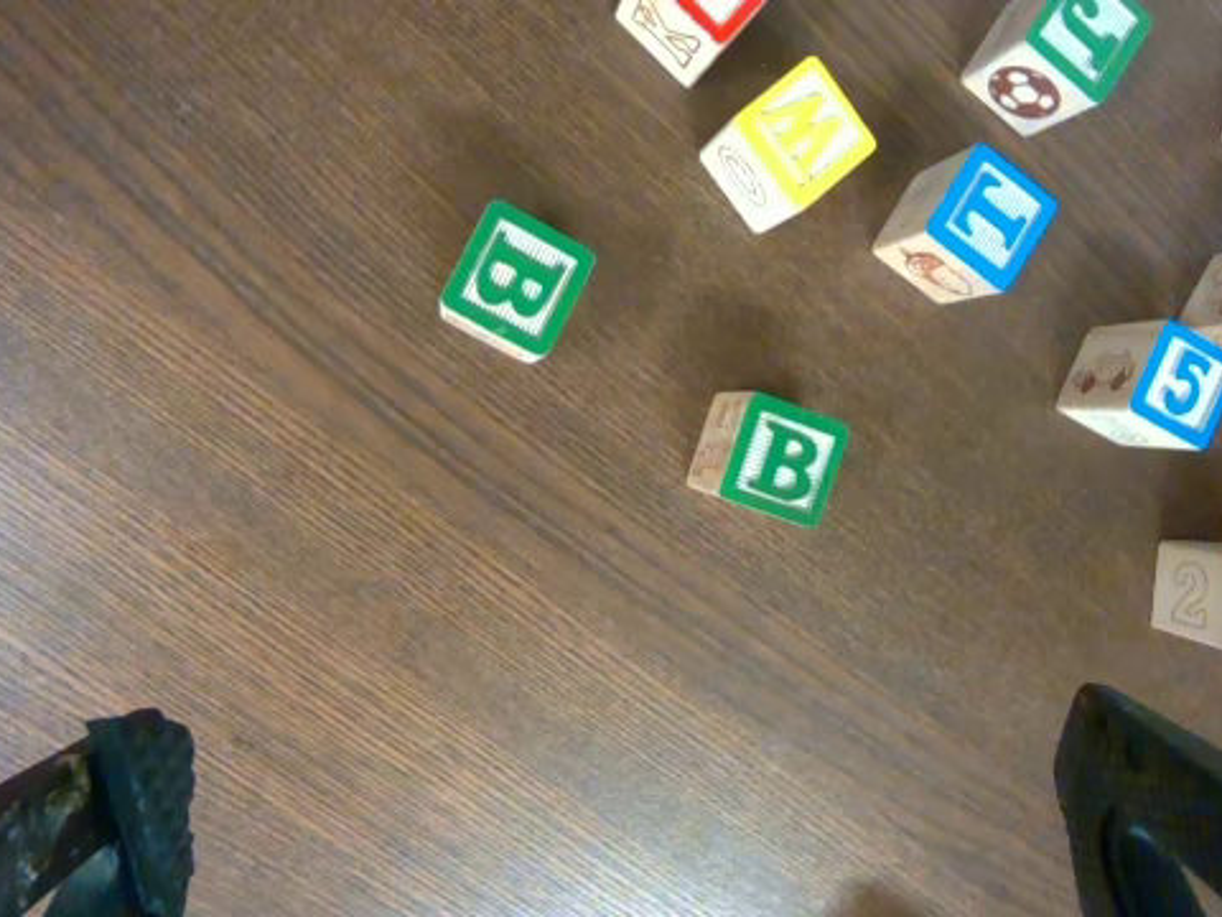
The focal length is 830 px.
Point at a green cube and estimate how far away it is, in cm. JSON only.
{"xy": [523, 271], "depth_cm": 20.6}
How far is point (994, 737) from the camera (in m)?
0.27
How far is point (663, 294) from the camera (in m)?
0.24
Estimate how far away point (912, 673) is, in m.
0.27
